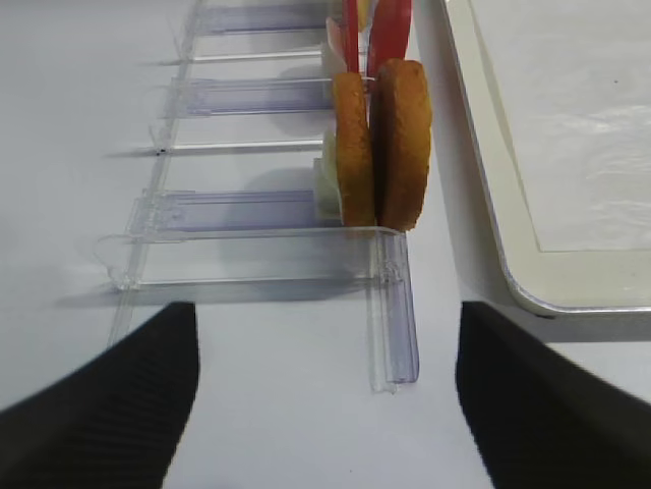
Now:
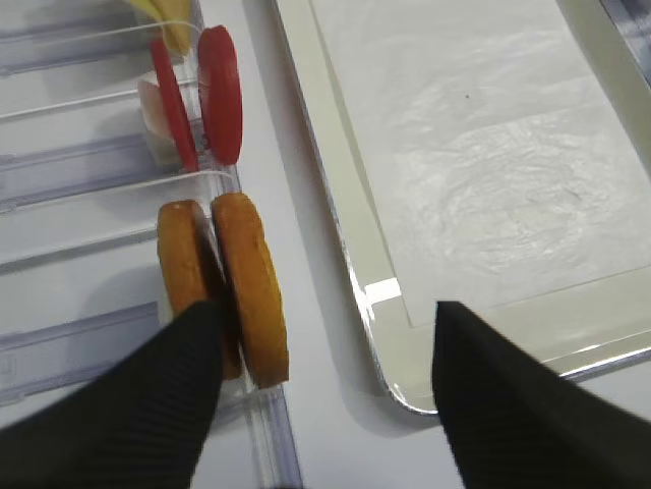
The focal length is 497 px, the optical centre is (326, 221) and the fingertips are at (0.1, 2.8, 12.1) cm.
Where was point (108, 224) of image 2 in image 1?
[275, 135]
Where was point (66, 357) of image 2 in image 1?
[226, 216]
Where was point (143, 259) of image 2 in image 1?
[301, 162]
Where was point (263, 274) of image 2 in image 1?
[421, 92]
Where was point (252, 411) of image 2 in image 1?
[372, 288]
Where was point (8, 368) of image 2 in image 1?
[179, 215]
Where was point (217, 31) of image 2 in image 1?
out of view
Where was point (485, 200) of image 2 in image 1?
[628, 163]
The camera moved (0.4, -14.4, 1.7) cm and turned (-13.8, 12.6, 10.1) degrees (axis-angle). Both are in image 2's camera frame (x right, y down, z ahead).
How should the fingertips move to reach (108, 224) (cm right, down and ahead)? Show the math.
Match in image 1: (275, 135)
Lens distortion: small
With the camera's turn undone = (275, 135) rotated by (13.8, -12.6, -10.1) degrees = (124, 18)
Parallax in y = 18 - 224 = -206 px
Pixels from centre = 18 - 221 = -203 px
Depth = (focal length · move down - pixels from centre · move ahead) / parallax = (497 · (-14.4) - (-203) · 1.7) / (-206) = (-7156.8 - (-345.1)) / (-206) = -6811.7 / (-206) = 33.1 cm
Right of the camera = (x - centre x) · depth / focal length = (108 - 326) · 33.1 / 497 = -14.5 cm
Down from the camera = (y - centre y) · depth / focal length = (224 - 221) · 33.1 / 497 = 0.2 cm
Offset = (right, down, depth) - fingertips = (-14.5, 0.2, 33.1) - (0.1, 2.8, 12.1) = (-14.6, -2.6, 21.0) cm
Would closing now pinch that exact spot? no
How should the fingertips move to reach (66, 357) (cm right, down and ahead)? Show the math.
Match in image 1: (226, 216)
Lens distortion: small
With the camera's turn undone = (226, 216) rotated by (13.8, -12.6, -10.1) degrees = (90, 119)
Parallax in y = 119 - 357 = -238 px
Pixels from centre = 119 - 221 = -102 px
Depth = (focal length · move down - pixels from centre · move ahead) / parallax = (497 · (-14.4) - (-102) · 1.7) / (-238) = (-7156.8 - (-173.4)) / (-238) = -6983.4 / (-238) = 29.3 cm
Right of the camera ≈ -15.1 cm
Down from the camera ≈ 7.9 cm
Offset = (right, down, depth) - fingertips = (-15.1, 7.9, 29.3) - (0.1, 2.8, 12.1) = (-15.2, 5.1, 17.2) cm
Would closing now pinch that exact spot? no
